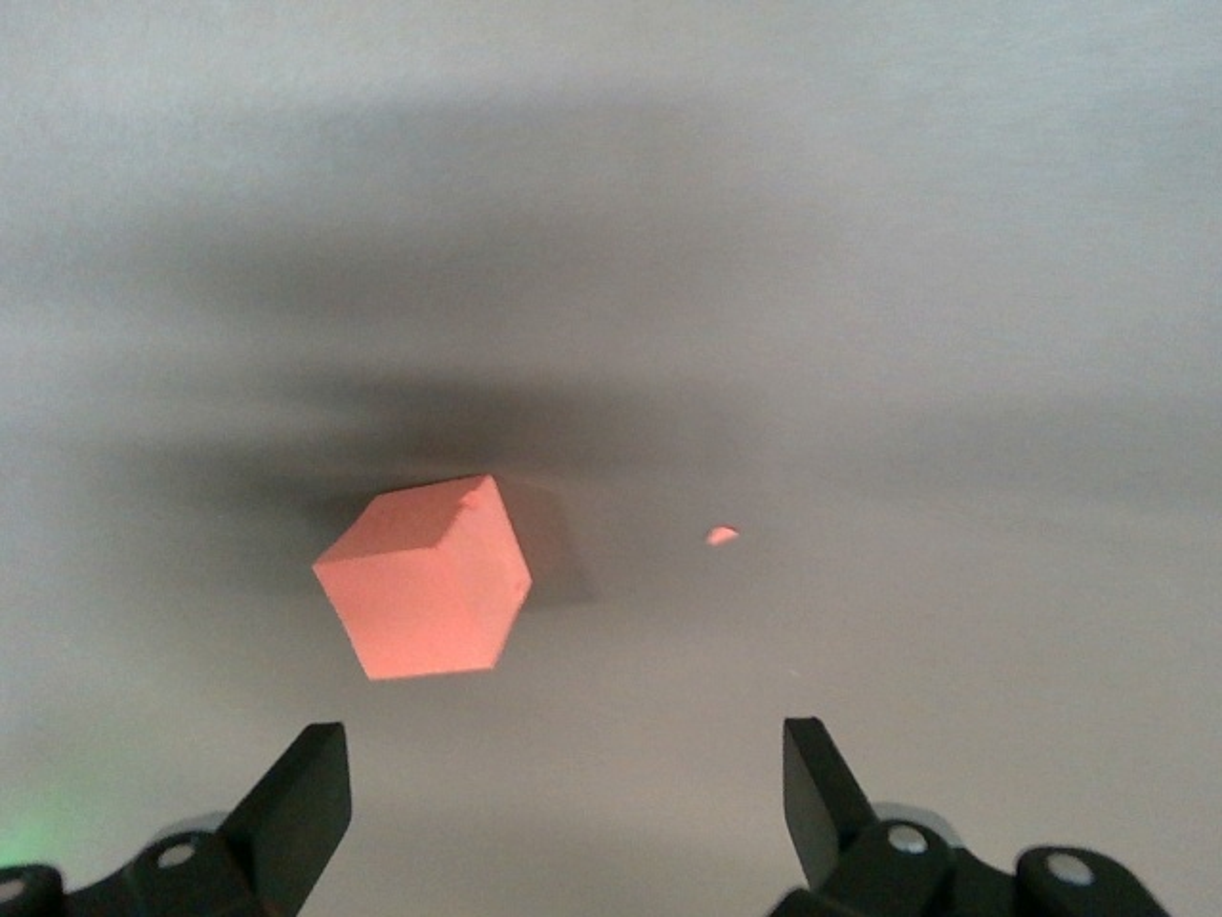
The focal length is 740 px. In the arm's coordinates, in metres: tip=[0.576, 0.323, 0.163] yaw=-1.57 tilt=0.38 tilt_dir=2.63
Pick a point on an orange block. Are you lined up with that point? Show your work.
Orange block: pixel (424, 579)
Where the gripper would land: (663, 430)
Offset right in the picture ≈ -0.078 m
Offset up in the picture ≈ -0.032 m
Picture right, in the arm's axes = (cos(yaw), sin(yaw)) = (cos(-1.57), sin(-1.57)) = (0.001, -1.000)
Picture up, in the arm's axes = (-sin(yaw), cos(yaw)) = (1.000, 0.001)
Move = offset right × picture right + offset up × picture up = -0.078 × (0.001, -1.000) + (-0.032) × (1.000, 0.001) = (-0.032, 0.078) m
New position = tip + move = (0.576, 0.323) + (-0.032, 0.078) = (0.544, 0.401) m
Length of the move = √((-0.032)² + 0.078²) = 0.084 m
Lined up (within 0.02 m)? 0.084 ≥ 0.02, so no
